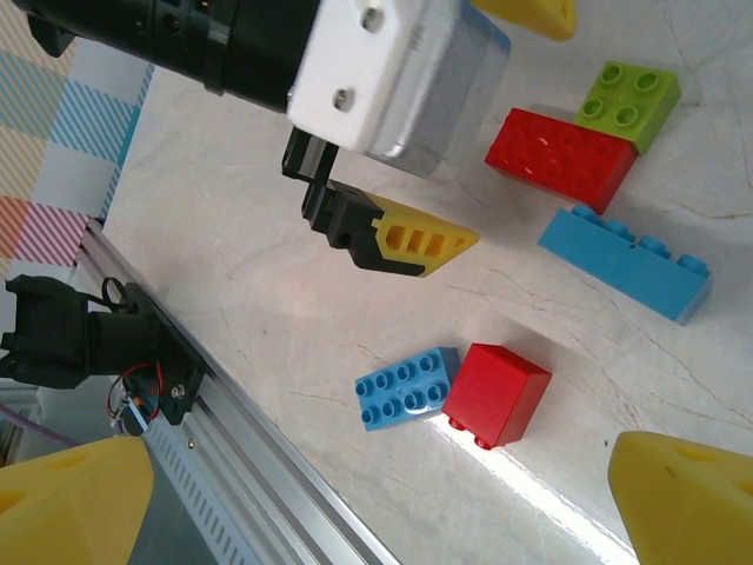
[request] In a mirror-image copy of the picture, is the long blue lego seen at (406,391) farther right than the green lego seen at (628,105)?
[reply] yes
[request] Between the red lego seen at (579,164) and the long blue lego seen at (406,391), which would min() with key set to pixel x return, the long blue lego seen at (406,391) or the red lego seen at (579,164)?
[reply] the long blue lego
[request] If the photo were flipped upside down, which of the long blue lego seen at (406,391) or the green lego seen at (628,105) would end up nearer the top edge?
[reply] the long blue lego
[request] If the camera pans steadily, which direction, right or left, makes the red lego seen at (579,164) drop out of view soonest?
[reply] left
